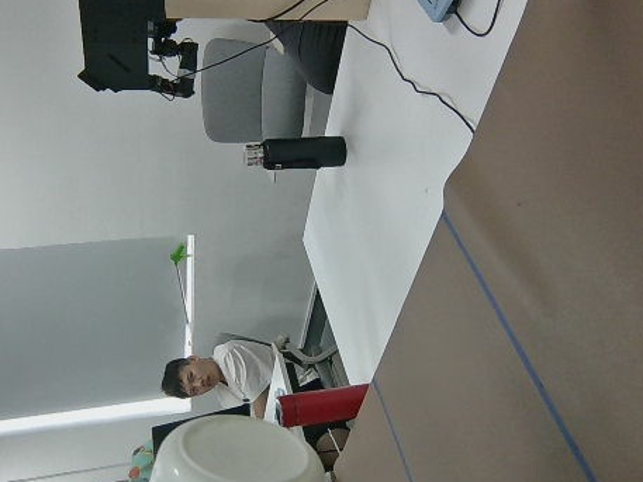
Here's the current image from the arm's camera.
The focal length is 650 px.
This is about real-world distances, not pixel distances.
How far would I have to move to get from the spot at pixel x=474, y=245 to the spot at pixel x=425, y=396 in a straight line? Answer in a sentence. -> I get 27 centimetres.
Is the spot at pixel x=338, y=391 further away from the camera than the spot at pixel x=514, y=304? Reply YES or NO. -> YES
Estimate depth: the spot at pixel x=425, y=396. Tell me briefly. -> Looks like 94 centimetres.
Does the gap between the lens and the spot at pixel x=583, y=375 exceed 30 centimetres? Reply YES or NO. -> YES
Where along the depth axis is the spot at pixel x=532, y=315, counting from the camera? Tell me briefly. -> Close to 68 centimetres.
